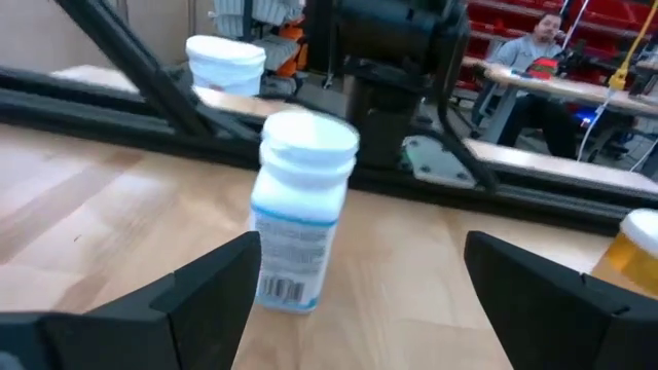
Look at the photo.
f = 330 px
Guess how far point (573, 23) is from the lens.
From the look of it, point (573, 23) is 359.3 cm from the camera.
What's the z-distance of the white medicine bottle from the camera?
The distance between the lens and the white medicine bottle is 12.6 cm.
